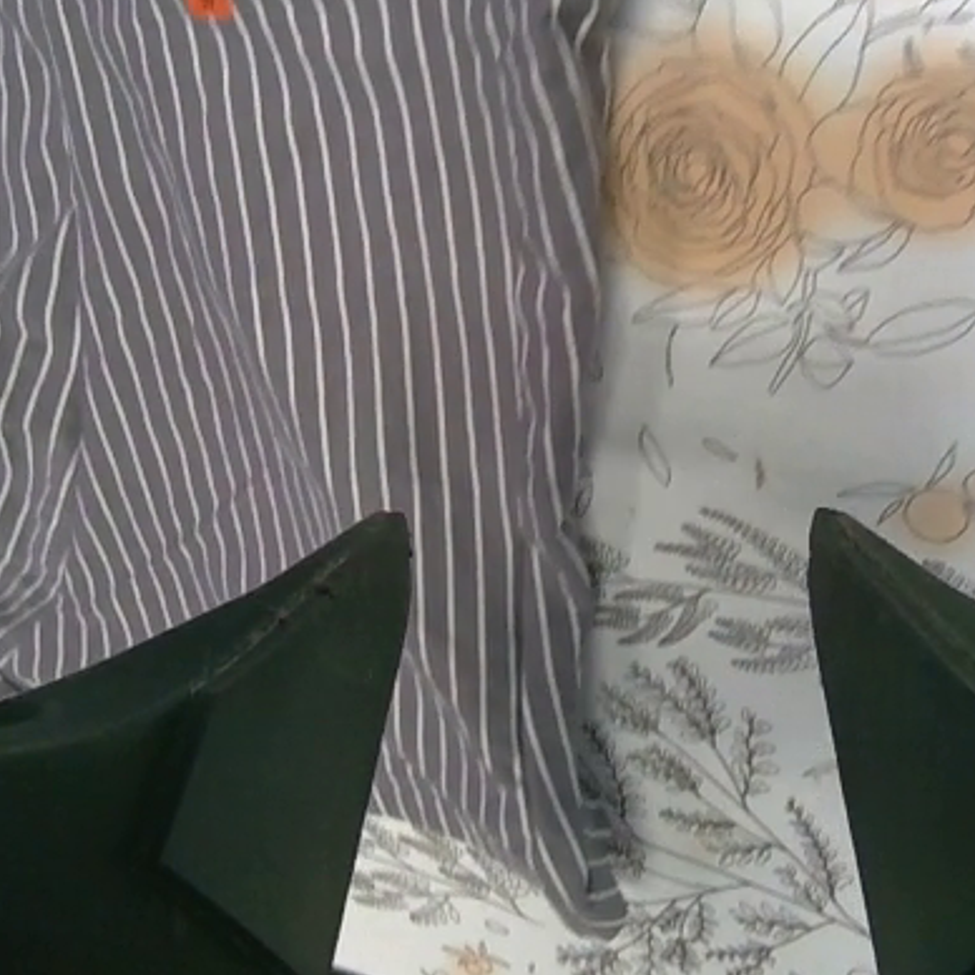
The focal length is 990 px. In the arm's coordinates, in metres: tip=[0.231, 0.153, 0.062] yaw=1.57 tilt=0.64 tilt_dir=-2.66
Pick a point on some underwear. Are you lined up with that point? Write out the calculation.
Underwear: at (315, 247)
Where the gripper would land, going straight down: (696, 428)
Gap right in the image ~ -0.084 m
Gap up in the image ~ 0.032 m
Image right, in the arm's axes = (cos(yaw), sin(yaw)) = (cos(1.57), sin(1.57)) = (0.001, 1.000)
Image up, in the arm's axes = (-sin(yaw), cos(yaw)) = (-1.000, 0.001)
Move = gap right * image right + gap up * image up = -0.084 * (0.001, 1.000) + 0.032 * (-1.000, 0.001) = (-0.032, -0.084) m
New position = tip + move = (0.231, 0.153) + (-0.032, -0.084) = (0.199, 0.069) m
Length of the move = sqrt((-0.032)**2 + (-0.084)**2) = 0.090 m
Lined up (within 0.02 m)? 0.090 >= 0.02, so no
